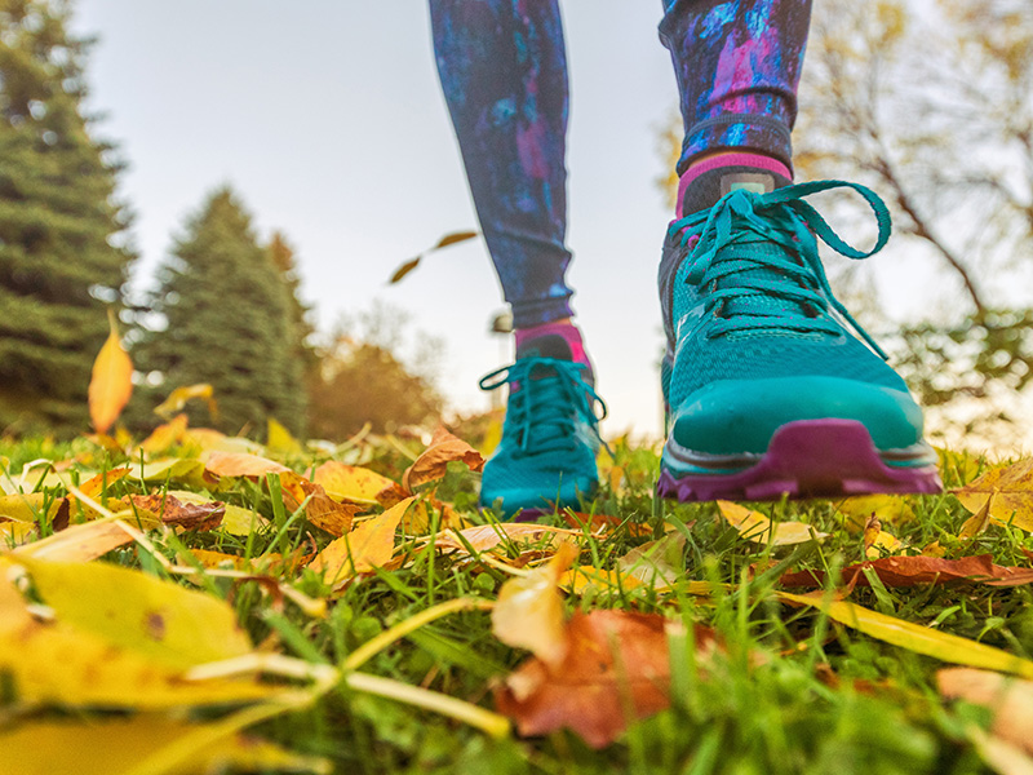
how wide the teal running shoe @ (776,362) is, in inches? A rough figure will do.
3 inches.
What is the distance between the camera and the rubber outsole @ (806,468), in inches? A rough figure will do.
11 inches.
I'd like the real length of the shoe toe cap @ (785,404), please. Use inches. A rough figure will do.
4 inches.
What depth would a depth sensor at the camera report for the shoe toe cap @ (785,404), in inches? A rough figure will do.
11 inches.
